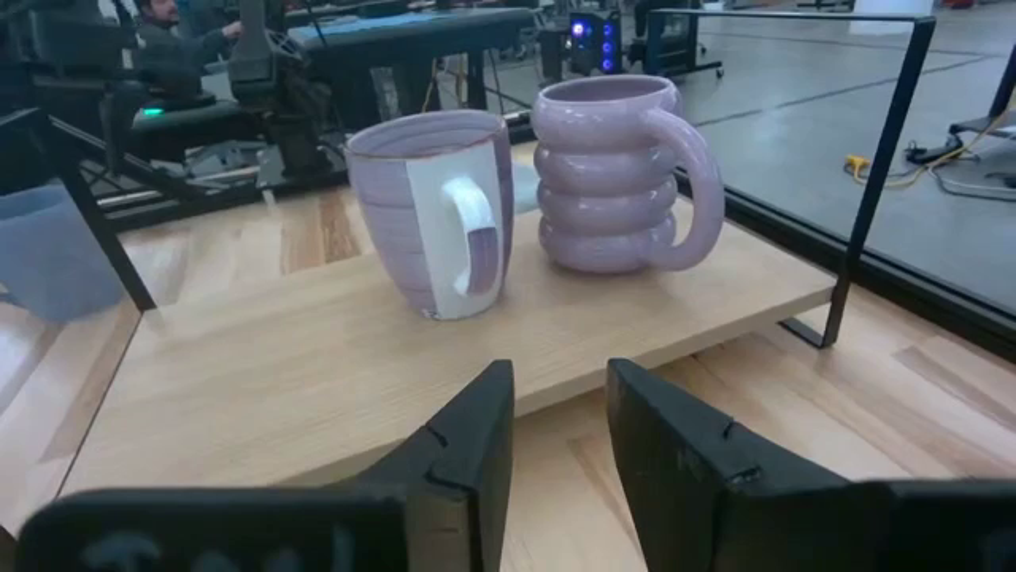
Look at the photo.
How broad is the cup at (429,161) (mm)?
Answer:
It's about 76mm across.
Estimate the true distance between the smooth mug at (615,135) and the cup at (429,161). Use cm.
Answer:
My estimate is 10.0cm.
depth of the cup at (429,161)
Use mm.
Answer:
Roughly 237mm.
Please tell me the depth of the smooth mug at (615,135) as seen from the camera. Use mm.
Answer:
It's roughly 270mm from the lens.
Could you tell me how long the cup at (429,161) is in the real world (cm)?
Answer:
I'd put the cup at (429,161) at 12.1cm.
